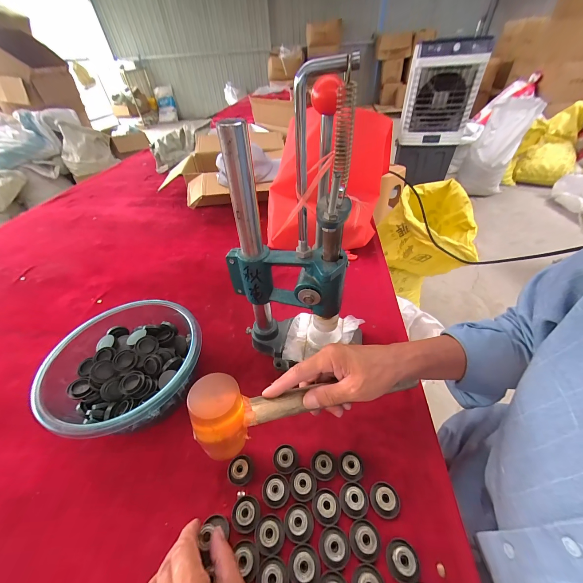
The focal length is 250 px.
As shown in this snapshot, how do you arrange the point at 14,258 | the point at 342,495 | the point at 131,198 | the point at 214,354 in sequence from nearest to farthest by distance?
the point at 342,495 → the point at 214,354 → the point at 14,258 → the point at 131,198

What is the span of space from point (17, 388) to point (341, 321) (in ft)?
1.895

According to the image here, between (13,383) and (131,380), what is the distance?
0.264 metres

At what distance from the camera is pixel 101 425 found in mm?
294

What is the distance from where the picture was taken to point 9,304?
576mm

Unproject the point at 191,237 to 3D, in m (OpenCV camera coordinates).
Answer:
(-0.309, -0.167, 0.771)

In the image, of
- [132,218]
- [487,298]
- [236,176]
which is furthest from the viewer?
[487,298]

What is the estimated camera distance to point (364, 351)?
11.26 inches

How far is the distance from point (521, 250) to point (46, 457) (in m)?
2.411

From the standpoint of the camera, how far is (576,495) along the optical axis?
0.625 ft

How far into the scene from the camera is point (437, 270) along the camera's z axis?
3.653ft

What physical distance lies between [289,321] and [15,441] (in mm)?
451

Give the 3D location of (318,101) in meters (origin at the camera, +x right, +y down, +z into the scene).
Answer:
(0.028, -0.196, 0.259)

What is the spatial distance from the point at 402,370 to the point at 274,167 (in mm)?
810

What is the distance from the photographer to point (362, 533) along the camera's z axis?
0.272 m

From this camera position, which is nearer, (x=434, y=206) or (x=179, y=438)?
(x=179, y=438)

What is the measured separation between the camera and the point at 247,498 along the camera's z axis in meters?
0.303

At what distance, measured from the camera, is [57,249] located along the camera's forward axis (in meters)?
0.763

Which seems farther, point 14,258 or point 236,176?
point 14,258

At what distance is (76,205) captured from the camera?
996 mm

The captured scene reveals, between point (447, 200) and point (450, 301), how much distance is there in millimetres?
685

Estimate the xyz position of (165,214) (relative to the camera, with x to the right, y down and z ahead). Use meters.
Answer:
(-0.447, -0.272, 0.891)

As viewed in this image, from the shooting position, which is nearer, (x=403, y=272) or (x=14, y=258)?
(x=14, y=258)
